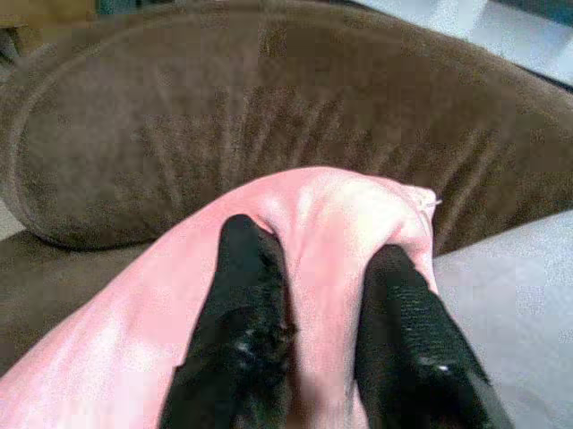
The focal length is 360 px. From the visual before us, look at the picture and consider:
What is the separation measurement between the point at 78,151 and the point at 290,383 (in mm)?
475

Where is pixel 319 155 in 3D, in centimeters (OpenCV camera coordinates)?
(3.9, -7.3, 46.3)

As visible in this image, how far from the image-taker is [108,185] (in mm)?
484

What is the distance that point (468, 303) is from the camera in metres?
0.235

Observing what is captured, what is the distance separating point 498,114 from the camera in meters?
0.395

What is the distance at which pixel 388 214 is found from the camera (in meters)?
0.080

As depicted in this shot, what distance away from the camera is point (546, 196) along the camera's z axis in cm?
35.9

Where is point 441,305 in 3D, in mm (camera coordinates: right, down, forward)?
(28, 17, 67)

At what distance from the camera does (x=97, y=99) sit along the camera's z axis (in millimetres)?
440

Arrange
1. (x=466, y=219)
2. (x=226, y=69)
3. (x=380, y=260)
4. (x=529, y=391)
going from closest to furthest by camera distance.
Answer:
(x=380, y=260)
(x=529, y=391)
(x=466, y=219)
(x=226, y=69)

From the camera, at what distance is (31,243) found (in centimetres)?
51.5

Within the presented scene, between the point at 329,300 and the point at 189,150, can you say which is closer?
the point at 329,300

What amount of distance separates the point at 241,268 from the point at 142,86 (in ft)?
1.492

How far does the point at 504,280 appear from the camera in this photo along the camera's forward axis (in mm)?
233

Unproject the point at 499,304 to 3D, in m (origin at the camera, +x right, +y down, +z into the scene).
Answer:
(0.129, 0.056, 0.223)

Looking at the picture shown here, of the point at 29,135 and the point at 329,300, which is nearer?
the point at 329,300

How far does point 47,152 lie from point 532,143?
0.547 meters

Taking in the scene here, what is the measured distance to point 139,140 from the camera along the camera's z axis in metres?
0.474

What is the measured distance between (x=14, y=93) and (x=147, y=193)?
0.186 m

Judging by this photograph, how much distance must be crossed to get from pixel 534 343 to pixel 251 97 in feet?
1.312

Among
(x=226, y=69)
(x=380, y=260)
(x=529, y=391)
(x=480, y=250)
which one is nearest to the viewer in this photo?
(x=380, y=260)

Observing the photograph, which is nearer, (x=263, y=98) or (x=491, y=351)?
(x=491, y=351)
